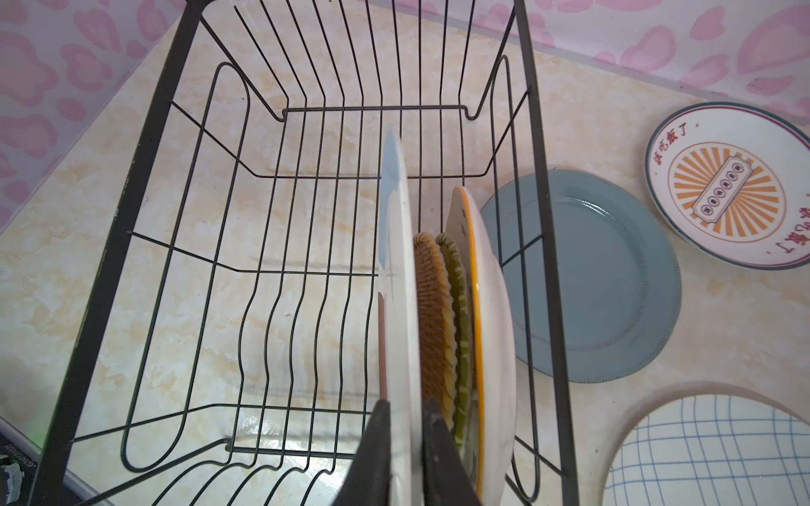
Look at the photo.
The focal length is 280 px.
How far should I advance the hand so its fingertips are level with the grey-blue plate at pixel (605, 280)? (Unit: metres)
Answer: about 0.206 metres
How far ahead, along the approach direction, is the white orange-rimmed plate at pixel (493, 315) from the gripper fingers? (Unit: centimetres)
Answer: about 3.0 centimetres
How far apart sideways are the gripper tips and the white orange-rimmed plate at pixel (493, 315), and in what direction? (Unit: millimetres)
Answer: right: 38 millimetres
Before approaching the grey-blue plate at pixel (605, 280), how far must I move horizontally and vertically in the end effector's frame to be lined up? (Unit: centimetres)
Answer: right: 23.0 centimetres, down: 7.9 centimetres
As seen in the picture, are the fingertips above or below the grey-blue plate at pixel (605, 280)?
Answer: below
